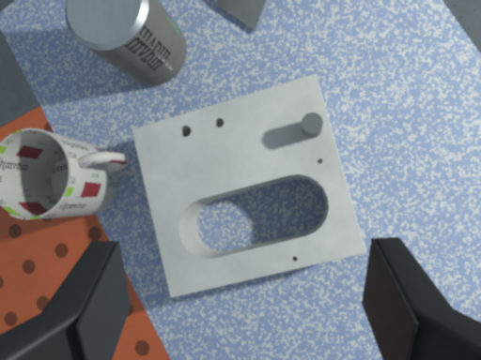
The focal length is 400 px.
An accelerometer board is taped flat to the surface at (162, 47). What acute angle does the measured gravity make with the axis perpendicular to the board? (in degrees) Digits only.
90
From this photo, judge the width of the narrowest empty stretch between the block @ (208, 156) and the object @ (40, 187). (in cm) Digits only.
1.7
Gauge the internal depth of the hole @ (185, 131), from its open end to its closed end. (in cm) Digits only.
1.7
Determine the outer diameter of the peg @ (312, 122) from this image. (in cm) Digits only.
1.7
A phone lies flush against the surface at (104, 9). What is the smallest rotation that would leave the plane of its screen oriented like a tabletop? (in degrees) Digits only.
0
